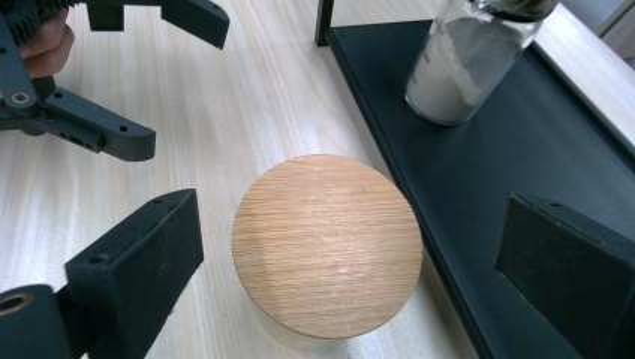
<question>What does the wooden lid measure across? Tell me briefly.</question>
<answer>roughly 11.3 cm</answer>
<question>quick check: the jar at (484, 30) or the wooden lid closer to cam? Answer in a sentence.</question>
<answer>The wooden lid is closest.</answer>
